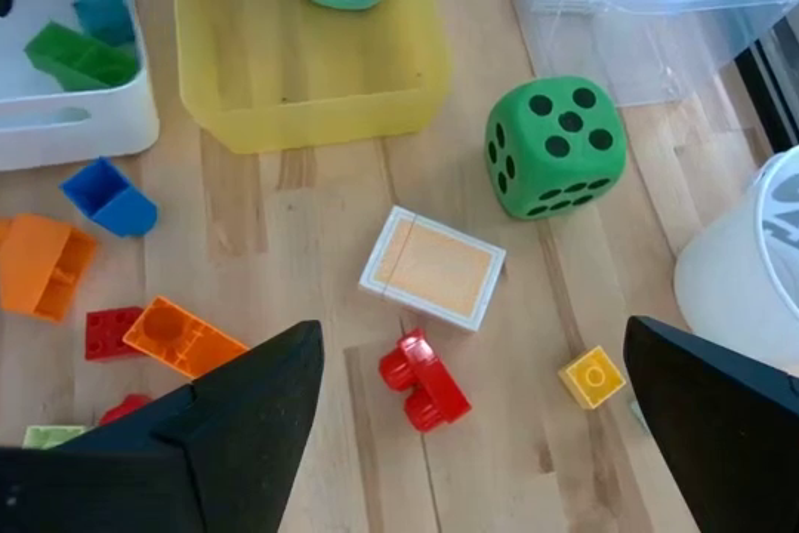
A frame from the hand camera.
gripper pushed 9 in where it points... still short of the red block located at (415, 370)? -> No.
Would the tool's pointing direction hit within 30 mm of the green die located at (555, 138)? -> No.
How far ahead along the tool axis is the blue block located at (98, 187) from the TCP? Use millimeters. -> Approx. 213 mm.
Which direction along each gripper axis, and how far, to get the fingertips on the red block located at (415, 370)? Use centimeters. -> Left 2.7 cm / down 12.0 cm / forward 17.5 cm.
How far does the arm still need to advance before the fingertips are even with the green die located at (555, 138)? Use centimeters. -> Approx. 23.3 cm.
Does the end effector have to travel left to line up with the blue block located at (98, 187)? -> Yes.
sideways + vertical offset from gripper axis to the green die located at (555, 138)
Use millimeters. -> Right 66 mm / up 21 mm.
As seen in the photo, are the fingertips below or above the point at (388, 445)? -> Above.
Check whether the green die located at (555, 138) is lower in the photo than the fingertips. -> No.
